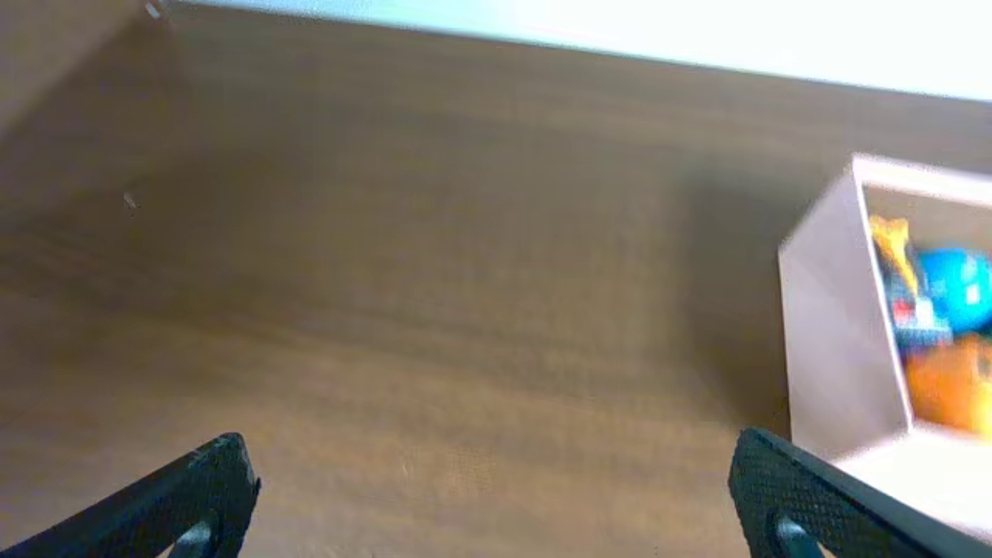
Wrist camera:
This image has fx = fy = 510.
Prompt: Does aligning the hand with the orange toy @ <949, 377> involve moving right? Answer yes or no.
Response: yes

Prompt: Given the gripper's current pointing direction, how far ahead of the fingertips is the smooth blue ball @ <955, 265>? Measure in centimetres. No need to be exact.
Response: 24 cm

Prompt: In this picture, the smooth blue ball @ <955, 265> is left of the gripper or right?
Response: right

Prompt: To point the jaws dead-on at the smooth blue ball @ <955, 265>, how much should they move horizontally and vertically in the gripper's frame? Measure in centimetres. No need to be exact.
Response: right 31 cm / down 7 cm

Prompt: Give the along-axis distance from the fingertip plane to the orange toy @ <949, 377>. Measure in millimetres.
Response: 141 mm

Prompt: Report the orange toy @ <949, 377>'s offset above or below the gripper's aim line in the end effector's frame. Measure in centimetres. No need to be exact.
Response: down 9 cm

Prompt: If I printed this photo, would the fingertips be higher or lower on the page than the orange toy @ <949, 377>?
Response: lower

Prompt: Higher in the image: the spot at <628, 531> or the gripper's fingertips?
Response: the gripper's fingertips

